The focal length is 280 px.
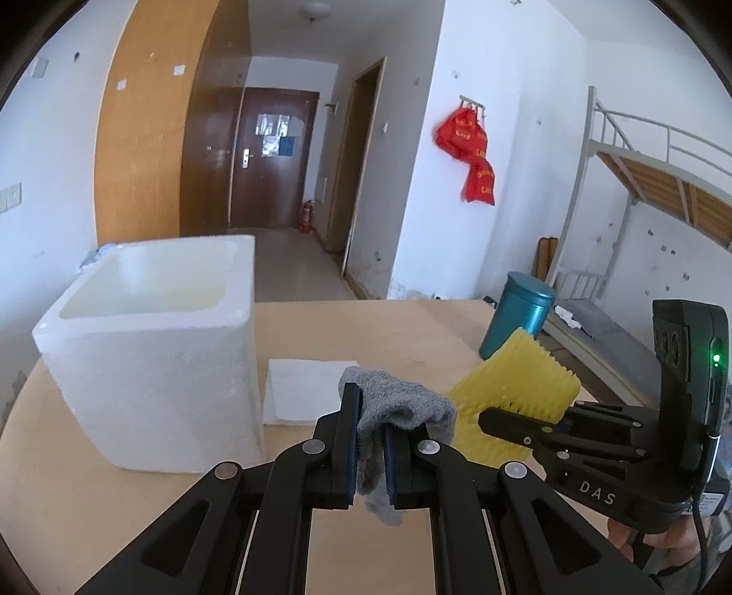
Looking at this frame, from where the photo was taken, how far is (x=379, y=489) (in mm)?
101

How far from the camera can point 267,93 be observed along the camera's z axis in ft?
9.560

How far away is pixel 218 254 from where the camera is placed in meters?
0.264

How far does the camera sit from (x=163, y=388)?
0.139 meters

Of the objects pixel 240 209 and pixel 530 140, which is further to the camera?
pixel 240 209

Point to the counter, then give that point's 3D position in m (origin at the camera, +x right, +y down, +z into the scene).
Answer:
(390, 329), at (0.041, 0.054, 0.474)

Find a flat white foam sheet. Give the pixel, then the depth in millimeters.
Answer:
(305,389), 310 millimeters

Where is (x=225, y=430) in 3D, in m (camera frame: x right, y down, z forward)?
(-0.103, 0.095, 0.172)

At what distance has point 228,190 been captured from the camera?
3.262 meters

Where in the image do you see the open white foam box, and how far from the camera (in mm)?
[155, 366], 131 mm

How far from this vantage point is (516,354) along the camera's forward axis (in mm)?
149

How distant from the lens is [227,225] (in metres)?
3.481

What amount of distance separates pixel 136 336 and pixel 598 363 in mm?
1638

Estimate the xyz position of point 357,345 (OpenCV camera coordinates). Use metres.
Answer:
(-0.013, 0.070, 0.417)

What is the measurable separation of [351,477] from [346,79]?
3.681 metres

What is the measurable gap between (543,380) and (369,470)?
111mm

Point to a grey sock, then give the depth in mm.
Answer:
(399,412), 88 mm

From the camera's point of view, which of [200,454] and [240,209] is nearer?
[200,454]

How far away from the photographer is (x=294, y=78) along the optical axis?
292.5 cm

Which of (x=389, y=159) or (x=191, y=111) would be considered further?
(x=389, y=159)

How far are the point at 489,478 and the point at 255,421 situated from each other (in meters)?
0.170
